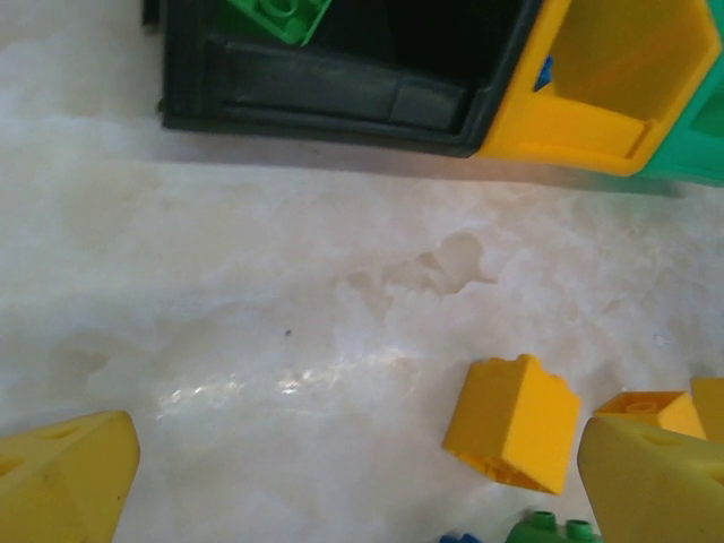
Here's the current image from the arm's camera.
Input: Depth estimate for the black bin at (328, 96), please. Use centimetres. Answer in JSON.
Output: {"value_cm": 14.2}
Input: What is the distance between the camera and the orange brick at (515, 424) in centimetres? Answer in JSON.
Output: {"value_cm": 15.5}
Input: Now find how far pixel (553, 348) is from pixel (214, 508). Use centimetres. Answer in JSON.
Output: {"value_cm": 17.0}
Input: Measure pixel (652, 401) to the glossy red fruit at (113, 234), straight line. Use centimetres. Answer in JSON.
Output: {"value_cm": null}
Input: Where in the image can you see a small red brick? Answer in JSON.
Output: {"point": null}
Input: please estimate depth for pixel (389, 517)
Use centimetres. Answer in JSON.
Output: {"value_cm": 15.8}
